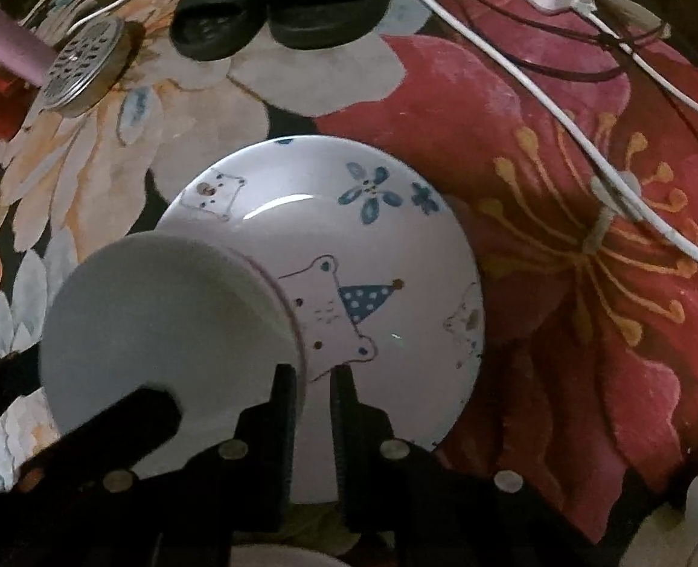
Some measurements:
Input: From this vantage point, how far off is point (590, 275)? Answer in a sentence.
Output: Measured from the camera, point (590, 275) is 19.8 cm away.
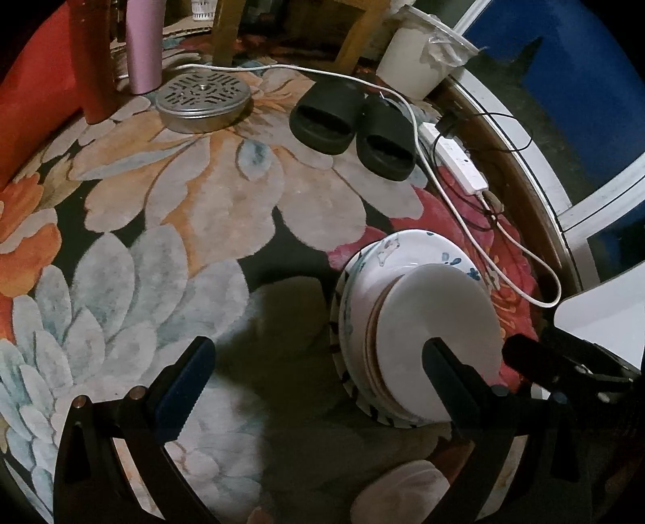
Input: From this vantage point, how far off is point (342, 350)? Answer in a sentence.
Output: Measured from the camera, point (342, 350) is 18.3 cm away.
